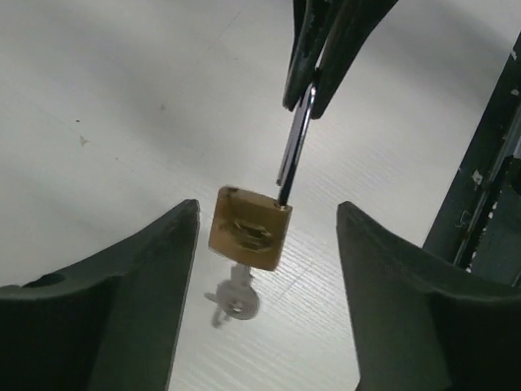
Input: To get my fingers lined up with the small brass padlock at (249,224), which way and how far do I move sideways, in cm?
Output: 0.6 to the left
